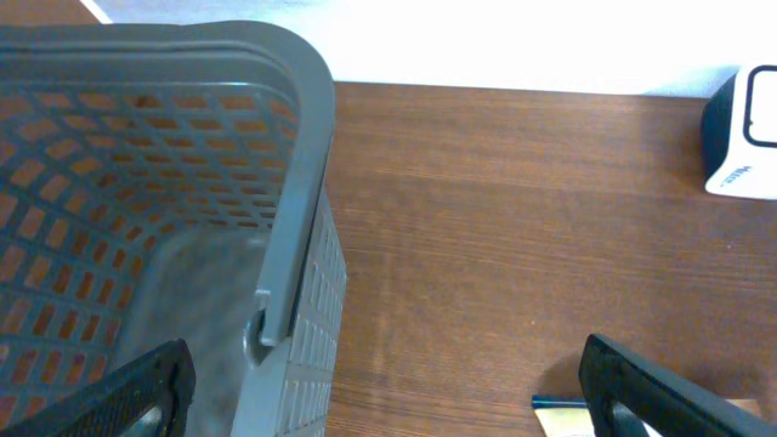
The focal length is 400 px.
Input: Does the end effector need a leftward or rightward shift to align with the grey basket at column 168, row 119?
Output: left
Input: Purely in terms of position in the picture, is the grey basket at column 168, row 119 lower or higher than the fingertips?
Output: higher
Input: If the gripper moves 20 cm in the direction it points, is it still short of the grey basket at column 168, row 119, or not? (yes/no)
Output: yes
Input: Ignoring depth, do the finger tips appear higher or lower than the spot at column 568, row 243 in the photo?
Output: lower
